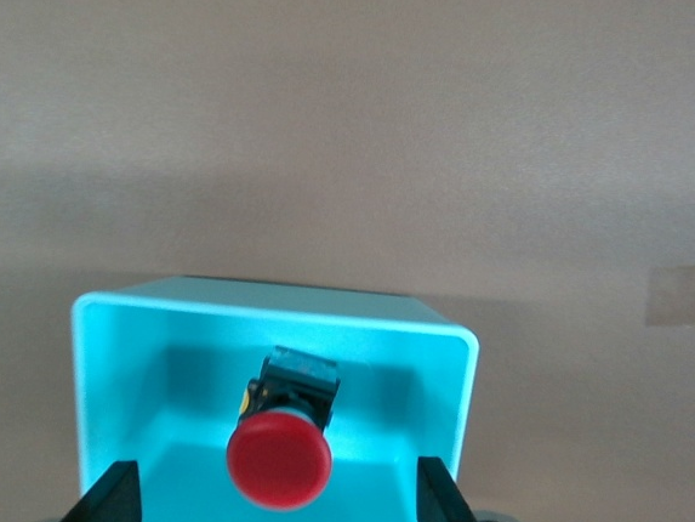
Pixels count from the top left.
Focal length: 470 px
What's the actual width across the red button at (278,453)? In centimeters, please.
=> 3.7
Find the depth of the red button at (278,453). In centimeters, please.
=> 16.5
